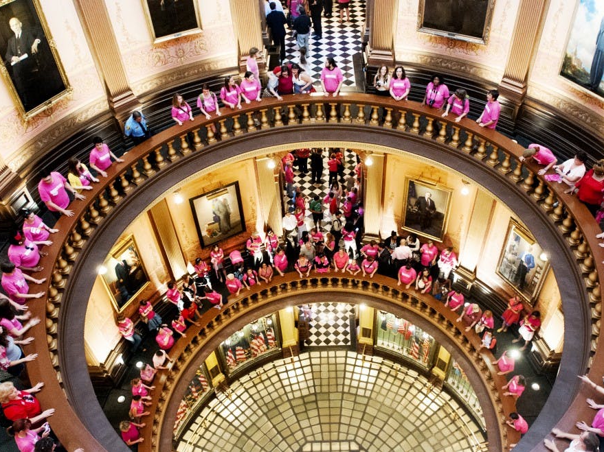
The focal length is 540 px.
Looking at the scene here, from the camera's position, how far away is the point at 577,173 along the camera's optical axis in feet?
28.3

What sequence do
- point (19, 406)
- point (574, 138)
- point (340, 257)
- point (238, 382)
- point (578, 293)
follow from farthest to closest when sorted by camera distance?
point (238, 382), point (340, 257), point (574, 138), point (578, 293), point (19, 406)

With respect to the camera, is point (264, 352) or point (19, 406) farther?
point (264, 352)

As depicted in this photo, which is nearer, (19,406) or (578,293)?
(19,406)

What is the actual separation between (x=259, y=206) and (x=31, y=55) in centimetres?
657

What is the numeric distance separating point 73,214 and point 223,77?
5465mm

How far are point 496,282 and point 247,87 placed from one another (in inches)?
301

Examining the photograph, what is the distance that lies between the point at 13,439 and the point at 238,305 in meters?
7.32

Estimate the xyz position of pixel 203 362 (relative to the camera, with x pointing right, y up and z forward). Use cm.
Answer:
(-252, -349, 1381)

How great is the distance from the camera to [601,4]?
361 inches

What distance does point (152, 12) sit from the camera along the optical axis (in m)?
11.6

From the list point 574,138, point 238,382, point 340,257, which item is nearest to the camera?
point 574,138

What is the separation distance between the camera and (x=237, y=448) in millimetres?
14763

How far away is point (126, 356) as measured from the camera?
42.3ft

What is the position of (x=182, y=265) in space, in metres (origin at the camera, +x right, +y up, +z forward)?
(-3.11, -1.04, 14.15)

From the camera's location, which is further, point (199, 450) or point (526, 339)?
point (199, 450)

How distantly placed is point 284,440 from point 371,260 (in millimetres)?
5638

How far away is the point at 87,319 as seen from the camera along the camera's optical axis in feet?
37.6

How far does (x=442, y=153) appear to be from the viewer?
436 inches

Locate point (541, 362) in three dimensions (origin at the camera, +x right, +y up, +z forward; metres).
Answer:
(5.43, -3.09, 12.03)

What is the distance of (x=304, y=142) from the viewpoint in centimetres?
1186

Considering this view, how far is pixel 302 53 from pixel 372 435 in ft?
34.0

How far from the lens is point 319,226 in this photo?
50.8 ft
